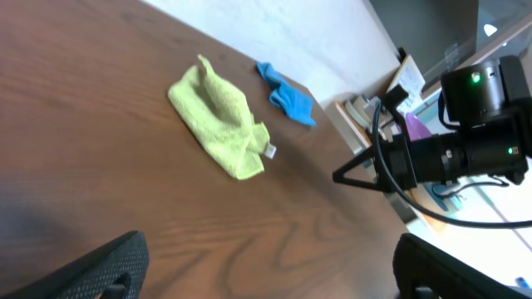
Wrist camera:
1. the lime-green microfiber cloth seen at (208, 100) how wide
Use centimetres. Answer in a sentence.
The lime-green microfiber cloth seen at (208, 100) is approximately 9.2 cm in width.
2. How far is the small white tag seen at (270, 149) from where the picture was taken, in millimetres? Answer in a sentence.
Measured from the camera, the small white tag seen at (270, 149) is 468 mm away.
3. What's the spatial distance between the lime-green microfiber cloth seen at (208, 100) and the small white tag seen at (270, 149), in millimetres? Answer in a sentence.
The straight-line distance between the lime-green microfiber cloth seen at (208, 100) and the small white tag seen at (270, 149) is 134 mm.
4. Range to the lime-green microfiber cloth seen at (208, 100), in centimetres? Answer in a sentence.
From the viewpoint of this photo, the lime-green microfiber cloth seen at (208, 100) is 44.8 cm away.
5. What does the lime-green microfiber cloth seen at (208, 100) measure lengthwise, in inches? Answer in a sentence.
The real-world length of the lime-green microfiber cloth seen at (208, 100) comes to approximately 8.7 in.
